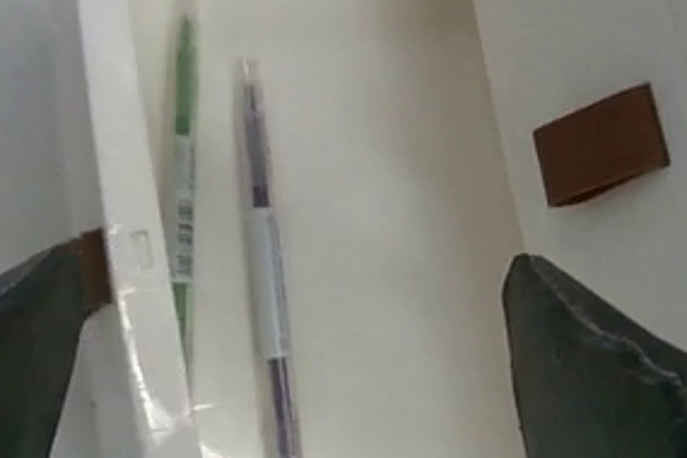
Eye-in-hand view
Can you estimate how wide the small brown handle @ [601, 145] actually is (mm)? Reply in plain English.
The width of the small brown handle @ [601, 145] is 20 millimetres.
